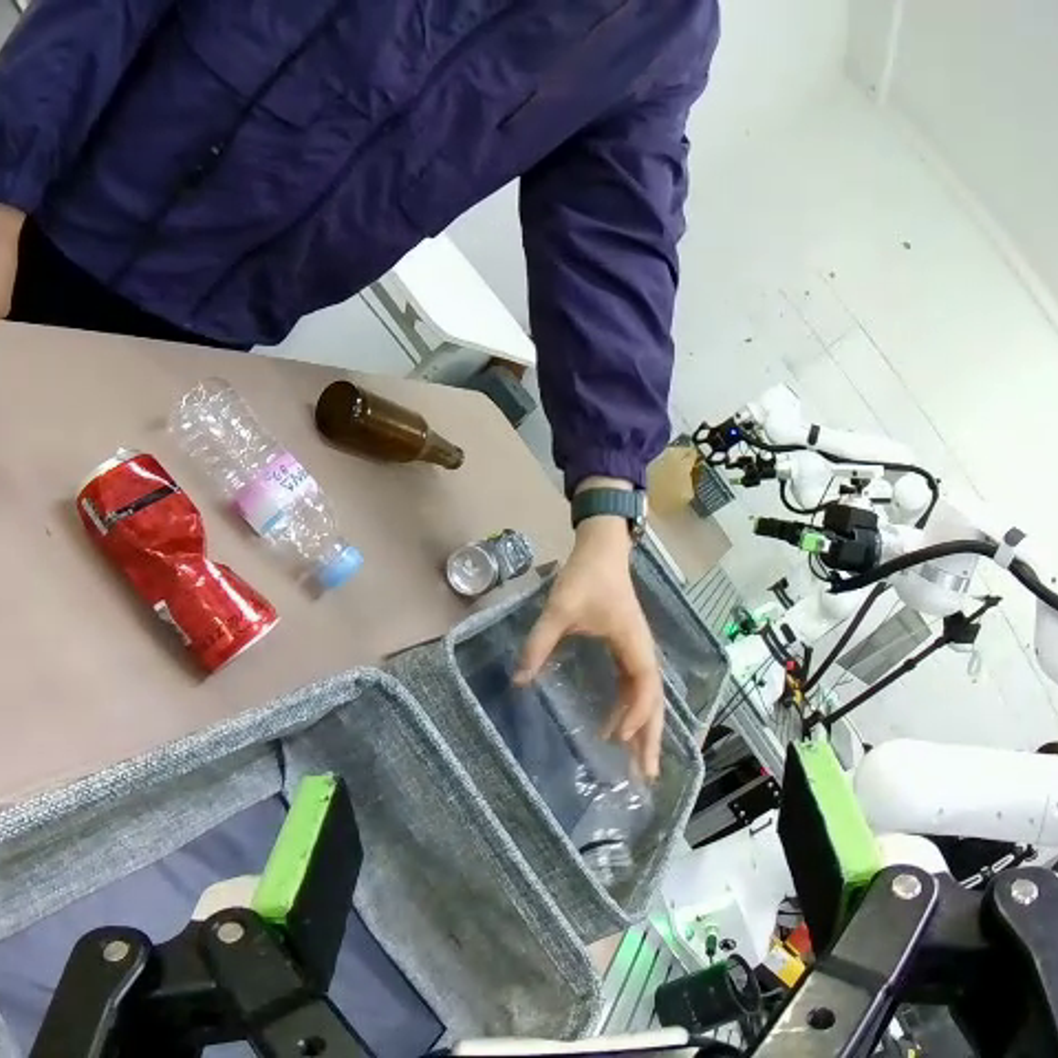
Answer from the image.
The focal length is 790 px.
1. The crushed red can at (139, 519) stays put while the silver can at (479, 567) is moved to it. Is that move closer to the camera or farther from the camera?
closer
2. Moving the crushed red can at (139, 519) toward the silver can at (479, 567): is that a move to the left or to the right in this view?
right
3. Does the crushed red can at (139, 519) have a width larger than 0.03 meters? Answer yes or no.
yes
